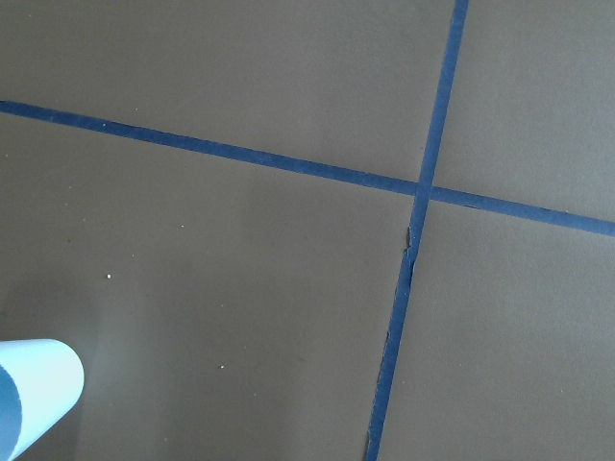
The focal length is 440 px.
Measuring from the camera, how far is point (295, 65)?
33.6cm

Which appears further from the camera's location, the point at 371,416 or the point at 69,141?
the point at 69,141

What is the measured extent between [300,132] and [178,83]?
10.1 cm

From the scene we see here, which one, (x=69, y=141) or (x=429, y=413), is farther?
(x=69, y=141)

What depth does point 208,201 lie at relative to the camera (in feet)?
1.089

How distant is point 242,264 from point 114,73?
0.177 metres

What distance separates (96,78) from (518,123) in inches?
12.62

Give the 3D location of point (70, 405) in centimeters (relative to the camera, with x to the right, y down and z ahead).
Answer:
(-16.5, 12.3, 30.7)

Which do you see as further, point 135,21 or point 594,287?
point 135,21

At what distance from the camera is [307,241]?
32.8 cm

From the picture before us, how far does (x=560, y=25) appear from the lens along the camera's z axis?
33.2 cm

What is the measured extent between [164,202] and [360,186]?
14.7 centimetres

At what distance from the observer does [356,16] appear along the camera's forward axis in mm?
337

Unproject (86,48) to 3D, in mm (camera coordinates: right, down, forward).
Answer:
(-172, -140, 343)

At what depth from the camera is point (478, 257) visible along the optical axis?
0.323m

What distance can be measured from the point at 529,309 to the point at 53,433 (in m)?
0.358

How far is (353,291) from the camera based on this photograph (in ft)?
1.063

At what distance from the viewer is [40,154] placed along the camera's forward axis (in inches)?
13.33

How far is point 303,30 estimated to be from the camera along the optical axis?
13.32 inches

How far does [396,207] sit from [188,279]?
6.38 inches

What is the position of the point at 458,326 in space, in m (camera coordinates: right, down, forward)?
(0.108, 0.070, 0.320)
